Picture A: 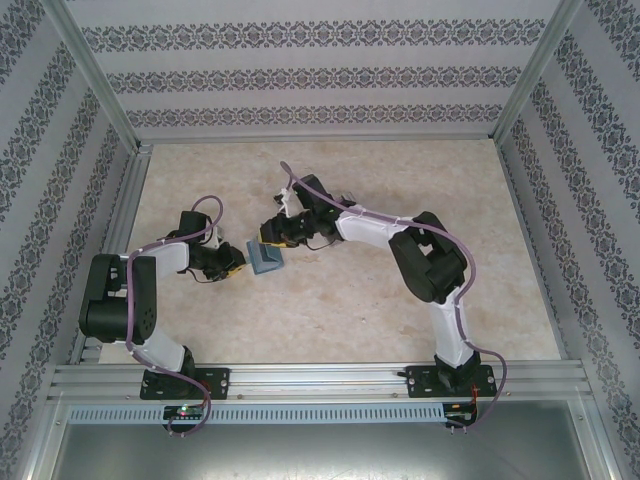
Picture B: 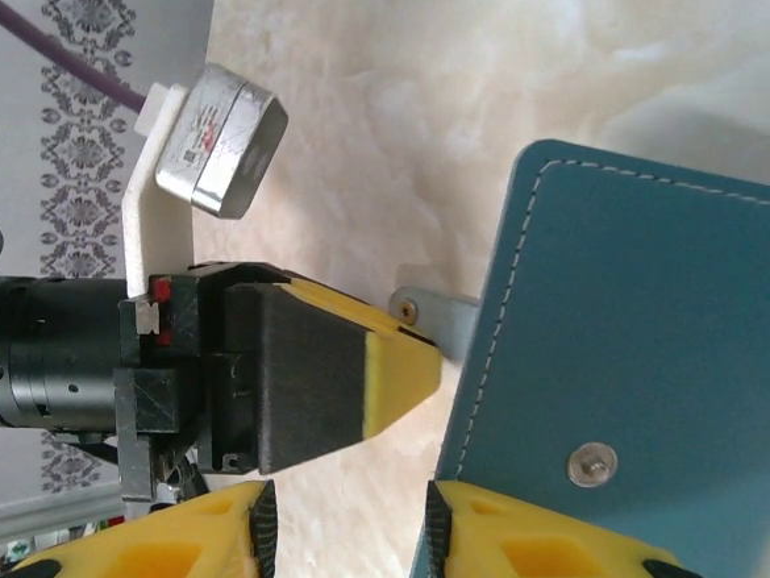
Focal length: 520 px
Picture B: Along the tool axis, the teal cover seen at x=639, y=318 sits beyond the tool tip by 0.9 cm.
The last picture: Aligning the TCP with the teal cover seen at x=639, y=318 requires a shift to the right.
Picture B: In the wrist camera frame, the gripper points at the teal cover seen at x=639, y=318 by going up.
